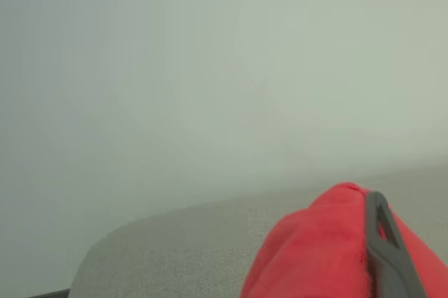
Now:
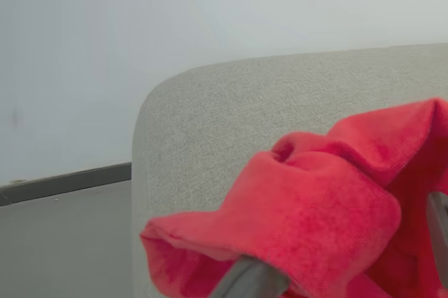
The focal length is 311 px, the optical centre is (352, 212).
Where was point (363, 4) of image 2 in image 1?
[315, 161]
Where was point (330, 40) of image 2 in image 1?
[286, 188]
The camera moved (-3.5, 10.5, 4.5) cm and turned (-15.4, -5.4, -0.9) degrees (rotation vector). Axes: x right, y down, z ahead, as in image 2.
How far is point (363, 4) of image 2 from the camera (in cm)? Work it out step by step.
Same point in image 1: (315, 161)
Lens distortion: small
Without the rotation = (315, 161) rotated by (15.4, 5.4, 0.9) degrees = (344, 69)
Parallax in y = 69 - 4 = 65 px
Pixels from centre = 69 - 212 = -143 px
Depth = (focal length · move down - pixels from centre · move ahead) / parallax = (311 · 10.5 - (-143) · 4.5) / 65 = (3265.5 - (-643.5)) / 65 = 3909 / 65 = 60.1 cm
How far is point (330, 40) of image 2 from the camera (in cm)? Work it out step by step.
Same point in image 1: (286, 188)
Lens distortion: small
Without the rotation = (286, 188) rotated by (15.4, 5.4, 0.9) degrees = (314, 100)
Parallax in y = 100 - 40 = 60 px
Pixels from centre = 100 - 212 = -112 px
Depth = (focal length · move down - pixels from centre · move ahead) / parallax = (311 · 10.5 - (-112) · 4.5) / 60 = (3265.5 - (-504)) / 60 = 3769.5 / 60 = 62.8 cm
